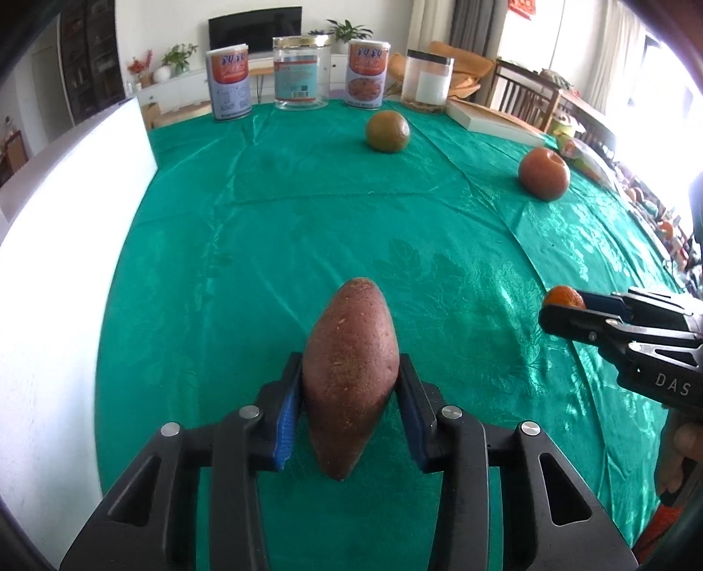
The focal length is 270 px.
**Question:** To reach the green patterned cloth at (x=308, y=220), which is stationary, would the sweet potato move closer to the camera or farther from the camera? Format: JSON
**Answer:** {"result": "farther"}

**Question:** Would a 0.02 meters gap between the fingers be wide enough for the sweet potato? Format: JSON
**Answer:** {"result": false}

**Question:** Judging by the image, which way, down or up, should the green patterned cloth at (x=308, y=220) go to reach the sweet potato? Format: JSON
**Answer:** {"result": "down"}

